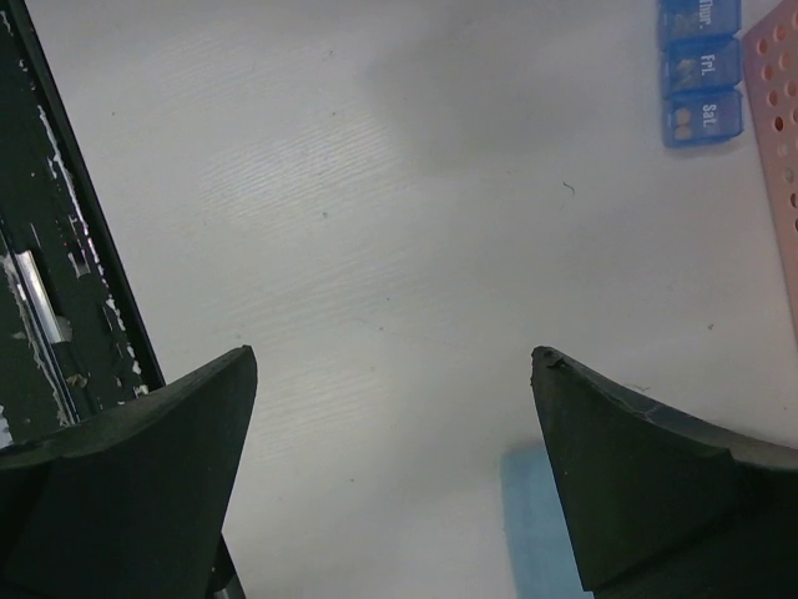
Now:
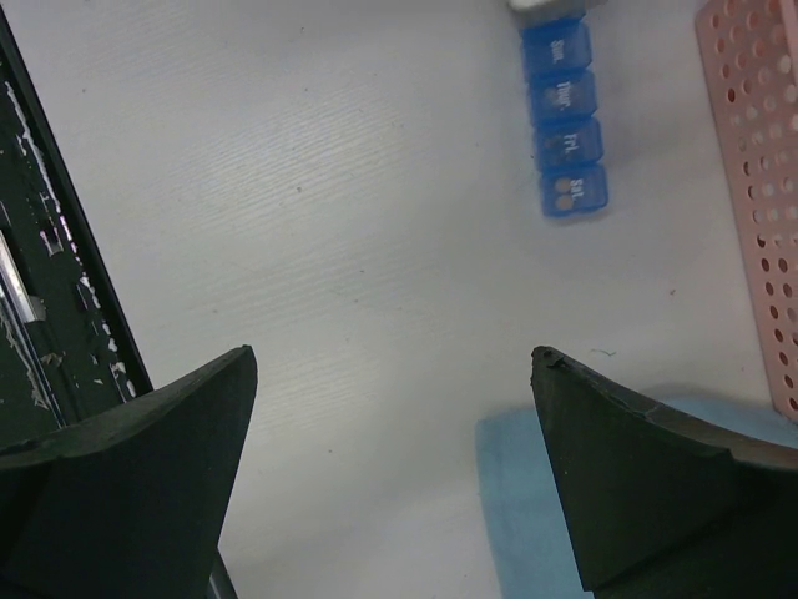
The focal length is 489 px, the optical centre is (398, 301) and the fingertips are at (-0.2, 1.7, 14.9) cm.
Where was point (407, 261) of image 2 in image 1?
[436, 289]
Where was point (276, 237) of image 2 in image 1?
[301, 263]
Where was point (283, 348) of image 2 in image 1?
[307, 375]
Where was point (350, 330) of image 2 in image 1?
[376, 358]
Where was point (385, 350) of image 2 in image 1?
[411, 379]
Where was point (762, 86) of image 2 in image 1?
out of view
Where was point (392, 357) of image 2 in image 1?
[417, 387]
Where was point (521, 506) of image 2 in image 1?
[548, 543]
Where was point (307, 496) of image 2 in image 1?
[327, 523]
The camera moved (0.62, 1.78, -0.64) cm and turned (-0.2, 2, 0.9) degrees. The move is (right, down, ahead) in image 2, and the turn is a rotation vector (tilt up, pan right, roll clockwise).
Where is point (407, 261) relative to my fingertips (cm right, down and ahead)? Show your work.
Match in image 1: (436, 289)
Lens distortion: small
With the camera's turn undone = (436, 289) rotated by (0.2, -2, -0.9) degrees = (419, 287)
Parallax in y = 287 − 261 = 26 px
Pixels from centre = 287 − 301 = -14 px
Depth = (focal length × move down − pixels from centre × move ahead) / parallax = (489 × 1.78 − (-14) × (-0.64)) / 26 = (870.42 − 8.96) / 26 = 861.46 / 26 = 33.1 cm
Right of the camera = (x − centre x) × depth / focal length = (407 − 398) × 33.1 / 489 = 0.6 cm
Down from the camera = (y − centre y) × depth / focal length = (261 − 301) × 33.1 / 489 = -2.7 cm
Offset = (right, down, depth) − fingertips = (0.6, -2.7, 33.1) − (-0.2, 1.7, 14.9) = (0.8, -4.4, 18.2) cm
If I closed now, would that point be between the fingertips? no
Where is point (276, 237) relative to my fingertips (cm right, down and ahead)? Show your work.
Match in image 1: (301, 263)
Lens distortion: small
With the camera's turn undone = (301, 263) rotated by (0.2, -2, -0.9) degrees = (282, 263)
Parallax in y = 263 − 237 = 26 px
Pixels from centre = 263 − 301 = -38 px
Depth = (focal length × move down − pixels from centre × move ahead) / parallax = (489 × 1.78 − (-38) × (-0.64)) / 26 = (870.42 − 24.32) / 26 = 846.1 / 26 = 32.5 cm
Right of the camera = (x − centre x) × depth / focal length = (276 − 398) × 32.5 / 489 = -8.1 cm
Down from the camera = (y − centre y) × depth / focal length = (237 − 301) × 32.5 / 489 = -4.3 cm
Offset = (right, down, depth) − fingertips = (-8.1, -4.3, 32.5) − (-0.2, 1.7, 14.9) = (-7.9, -6.0, 17.6) cm
If I closed now, would that point be between the fingertips? no
